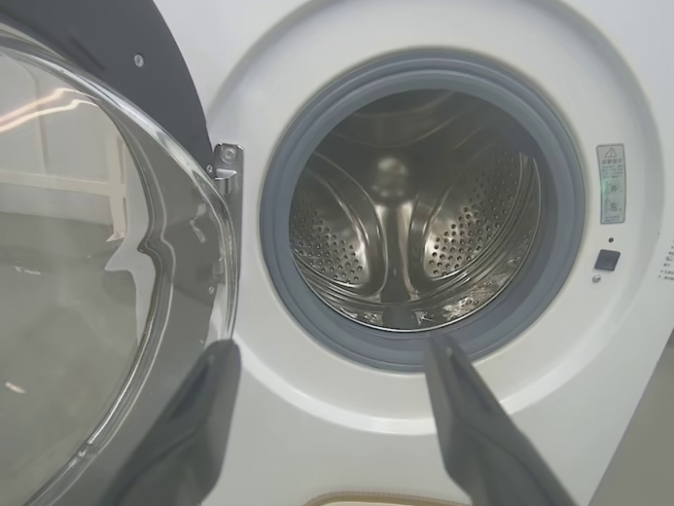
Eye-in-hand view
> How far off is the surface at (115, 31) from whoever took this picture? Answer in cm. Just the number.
31.0
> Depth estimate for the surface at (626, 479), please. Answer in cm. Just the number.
85.9
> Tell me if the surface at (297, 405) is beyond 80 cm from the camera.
No.
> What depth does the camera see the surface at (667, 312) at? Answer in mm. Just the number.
517
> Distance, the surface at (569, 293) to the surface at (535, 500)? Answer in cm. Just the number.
52.5
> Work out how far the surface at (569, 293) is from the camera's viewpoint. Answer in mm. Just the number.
534
